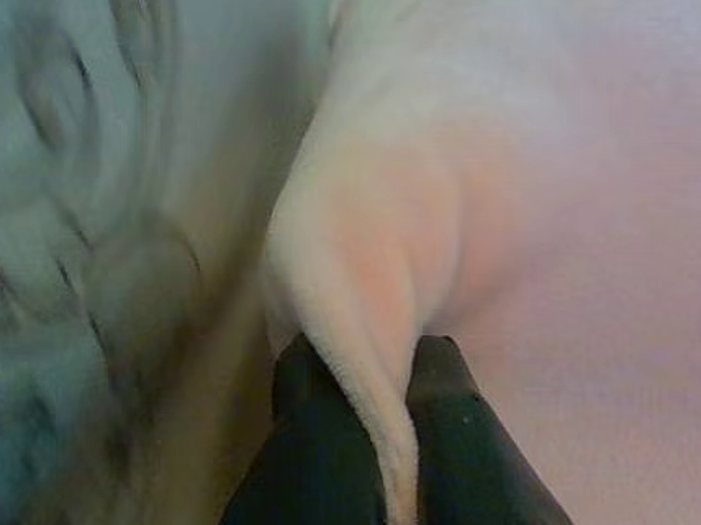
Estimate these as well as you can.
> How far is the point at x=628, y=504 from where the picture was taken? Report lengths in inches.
3.5 in.
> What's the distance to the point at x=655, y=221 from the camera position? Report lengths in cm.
10.7 cm.
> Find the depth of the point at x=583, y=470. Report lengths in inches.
3.6 in.
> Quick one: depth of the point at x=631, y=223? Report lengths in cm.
10.7 cm.
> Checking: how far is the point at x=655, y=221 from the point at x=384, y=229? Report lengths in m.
0.049 m.
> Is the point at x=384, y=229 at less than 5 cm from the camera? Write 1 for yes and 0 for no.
0
